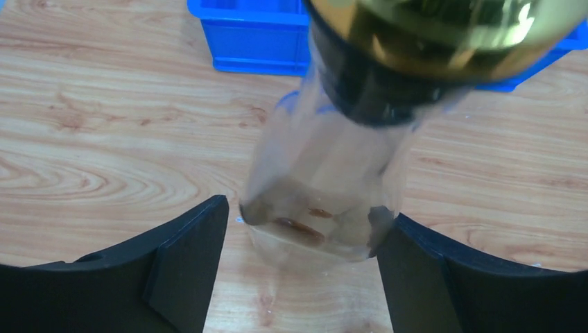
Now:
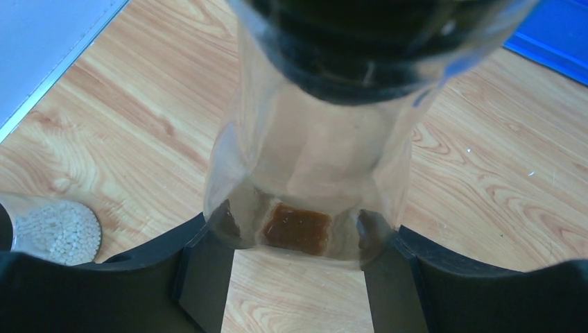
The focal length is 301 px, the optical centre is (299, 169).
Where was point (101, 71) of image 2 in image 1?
out of view
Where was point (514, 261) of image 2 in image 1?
hidden
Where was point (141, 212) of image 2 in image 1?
out of view
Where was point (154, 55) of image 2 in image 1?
out of view
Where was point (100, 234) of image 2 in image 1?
out of view
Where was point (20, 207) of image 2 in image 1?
out of view
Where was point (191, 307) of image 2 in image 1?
on the gripper
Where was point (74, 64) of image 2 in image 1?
out of view
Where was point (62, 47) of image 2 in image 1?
out of view
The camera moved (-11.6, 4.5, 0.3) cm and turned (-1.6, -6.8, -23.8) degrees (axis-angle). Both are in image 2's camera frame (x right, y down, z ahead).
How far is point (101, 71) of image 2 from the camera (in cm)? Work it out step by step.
Match in image 1: out of view, so can't triangulate
Depth ≈ 27.8 cm
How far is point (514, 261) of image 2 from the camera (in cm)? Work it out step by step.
Match in image 1: hidden, so can't triangulate
Depth ≈ 26.7 cm
